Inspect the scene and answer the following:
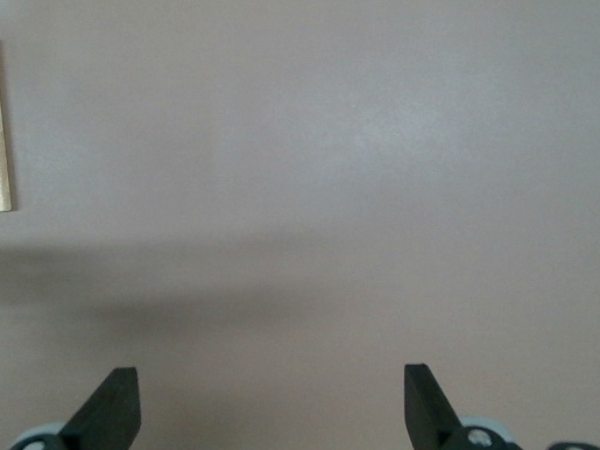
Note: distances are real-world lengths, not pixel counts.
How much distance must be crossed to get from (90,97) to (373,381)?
564mm

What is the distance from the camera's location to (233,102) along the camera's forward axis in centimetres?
61.1

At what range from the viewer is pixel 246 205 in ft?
2.057

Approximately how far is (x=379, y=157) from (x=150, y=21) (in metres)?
0.364

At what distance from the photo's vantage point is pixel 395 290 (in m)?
0.632

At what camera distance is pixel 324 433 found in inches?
25.98

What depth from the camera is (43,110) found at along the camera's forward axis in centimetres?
62.3

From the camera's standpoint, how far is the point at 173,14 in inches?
23.67

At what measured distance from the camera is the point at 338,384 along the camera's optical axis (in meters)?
0.651

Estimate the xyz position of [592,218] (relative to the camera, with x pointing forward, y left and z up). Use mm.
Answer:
(609, -400, 9)

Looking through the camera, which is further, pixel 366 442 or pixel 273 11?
pixel 366 442

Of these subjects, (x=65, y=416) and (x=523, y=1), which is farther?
(x=65, y=416)

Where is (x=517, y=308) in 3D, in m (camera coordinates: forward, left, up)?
(0.627, -0.303, -0.116)

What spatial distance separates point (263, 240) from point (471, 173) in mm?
299

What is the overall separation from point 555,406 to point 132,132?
709 millimetres

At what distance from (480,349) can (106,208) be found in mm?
562

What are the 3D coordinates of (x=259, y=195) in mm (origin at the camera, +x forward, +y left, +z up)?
(625, 56, 42)

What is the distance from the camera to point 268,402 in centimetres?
65.8

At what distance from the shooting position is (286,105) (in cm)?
60.9

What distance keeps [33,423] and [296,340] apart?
16.23 inches

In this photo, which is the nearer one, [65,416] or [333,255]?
[333,255]
